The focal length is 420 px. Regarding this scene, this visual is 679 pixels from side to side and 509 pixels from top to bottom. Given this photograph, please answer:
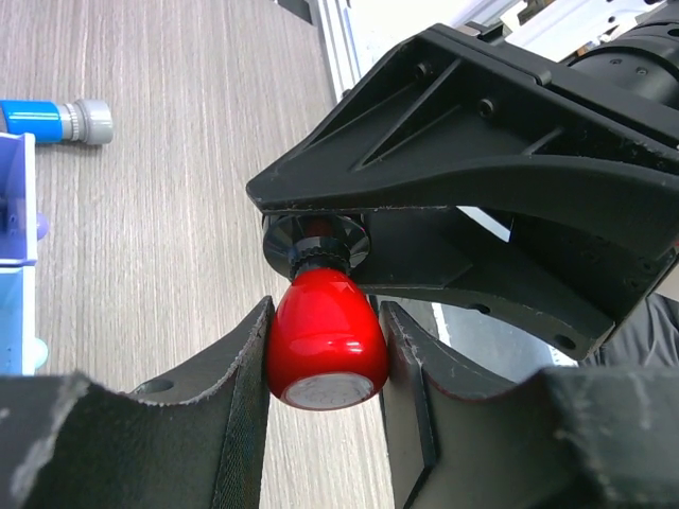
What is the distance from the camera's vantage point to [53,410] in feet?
0.106

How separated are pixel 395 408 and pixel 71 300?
26.0 centimetres

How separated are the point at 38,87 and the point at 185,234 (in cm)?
15.0

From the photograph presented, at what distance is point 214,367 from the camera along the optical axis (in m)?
0.086

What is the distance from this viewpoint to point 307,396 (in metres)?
0.114

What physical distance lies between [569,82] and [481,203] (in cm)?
4.2

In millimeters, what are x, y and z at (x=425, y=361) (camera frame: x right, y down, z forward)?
(19, 23, 90)

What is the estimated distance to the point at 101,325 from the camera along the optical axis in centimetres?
28.5

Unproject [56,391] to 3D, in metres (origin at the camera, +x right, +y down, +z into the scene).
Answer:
(-0.023, 0.011, 0.033)

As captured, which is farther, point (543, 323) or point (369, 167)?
point (543, 323)

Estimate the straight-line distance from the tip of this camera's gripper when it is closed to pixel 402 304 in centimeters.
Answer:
37.8

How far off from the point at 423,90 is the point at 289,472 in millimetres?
319

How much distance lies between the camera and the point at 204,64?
0.428m

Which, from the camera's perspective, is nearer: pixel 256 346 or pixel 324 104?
pixel 256 346

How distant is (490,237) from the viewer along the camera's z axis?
0.169 m

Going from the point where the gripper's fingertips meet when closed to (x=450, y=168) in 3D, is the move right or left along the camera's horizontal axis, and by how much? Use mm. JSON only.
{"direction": "right", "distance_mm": 33}

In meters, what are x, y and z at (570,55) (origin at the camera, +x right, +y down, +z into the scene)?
(0.227, -0.199, 0.407)

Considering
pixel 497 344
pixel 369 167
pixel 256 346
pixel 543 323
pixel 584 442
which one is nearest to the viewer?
pixel 584 442

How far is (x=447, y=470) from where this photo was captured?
6.6 cm

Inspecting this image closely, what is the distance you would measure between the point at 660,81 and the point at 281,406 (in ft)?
1.090

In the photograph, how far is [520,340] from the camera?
70.8cm

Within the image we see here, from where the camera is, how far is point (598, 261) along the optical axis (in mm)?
135

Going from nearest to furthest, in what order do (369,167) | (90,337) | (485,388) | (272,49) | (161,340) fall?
(485,388) → (369,167) → (90,337) → (161,340) → (272,49)

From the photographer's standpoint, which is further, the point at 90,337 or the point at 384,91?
the point at 90,337

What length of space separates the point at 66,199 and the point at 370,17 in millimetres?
618

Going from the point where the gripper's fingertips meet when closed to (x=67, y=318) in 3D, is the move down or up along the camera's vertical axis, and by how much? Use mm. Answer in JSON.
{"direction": "down", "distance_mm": 23}

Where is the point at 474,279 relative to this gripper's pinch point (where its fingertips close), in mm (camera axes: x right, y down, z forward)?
(54, -10, 9)
